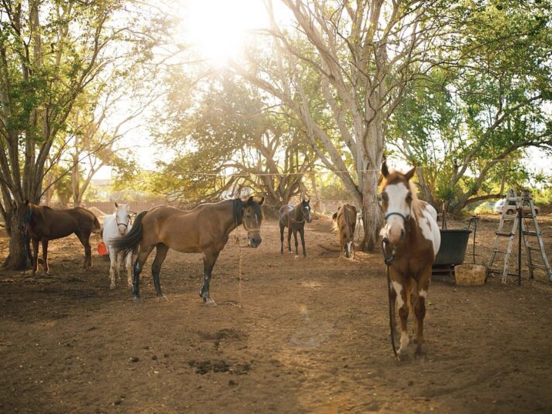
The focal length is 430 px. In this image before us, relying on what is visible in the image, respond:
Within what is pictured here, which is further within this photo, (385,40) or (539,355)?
(385,40)

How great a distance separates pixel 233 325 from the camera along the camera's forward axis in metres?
6.28

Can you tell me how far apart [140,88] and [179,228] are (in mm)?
8139

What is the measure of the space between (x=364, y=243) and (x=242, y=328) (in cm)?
829

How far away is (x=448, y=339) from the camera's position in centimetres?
540

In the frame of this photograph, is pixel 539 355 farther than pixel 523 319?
No

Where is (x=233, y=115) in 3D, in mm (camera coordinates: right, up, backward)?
(-2239, 4862, -22592)

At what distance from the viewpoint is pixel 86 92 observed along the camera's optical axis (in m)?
13.9

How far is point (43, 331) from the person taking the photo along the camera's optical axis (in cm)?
609

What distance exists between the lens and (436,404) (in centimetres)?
372

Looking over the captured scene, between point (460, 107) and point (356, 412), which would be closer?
point (356, 412)

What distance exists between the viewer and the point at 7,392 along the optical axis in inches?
163

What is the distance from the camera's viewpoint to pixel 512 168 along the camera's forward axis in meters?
23.2

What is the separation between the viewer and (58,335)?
19.3 ft

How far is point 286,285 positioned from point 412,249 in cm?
478

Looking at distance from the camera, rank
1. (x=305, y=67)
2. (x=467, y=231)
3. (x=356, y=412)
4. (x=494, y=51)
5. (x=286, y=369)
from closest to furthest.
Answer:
(x=356, y=412), (x=286, y=369), (x=467, y=231), (x=494, y=51), (x=305, y=67)

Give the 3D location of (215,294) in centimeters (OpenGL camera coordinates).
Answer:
(-119, -173, -844)

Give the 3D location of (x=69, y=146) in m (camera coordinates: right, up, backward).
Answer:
(-8.97, 2.63, -18.52)

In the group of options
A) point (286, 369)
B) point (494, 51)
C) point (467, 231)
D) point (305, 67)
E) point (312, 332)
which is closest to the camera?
point (286, 369)

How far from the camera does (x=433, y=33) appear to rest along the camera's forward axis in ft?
37.1

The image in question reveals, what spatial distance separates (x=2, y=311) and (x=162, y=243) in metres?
2.86

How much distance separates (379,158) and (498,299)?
254 inches

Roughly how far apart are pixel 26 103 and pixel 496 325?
33.4 feet
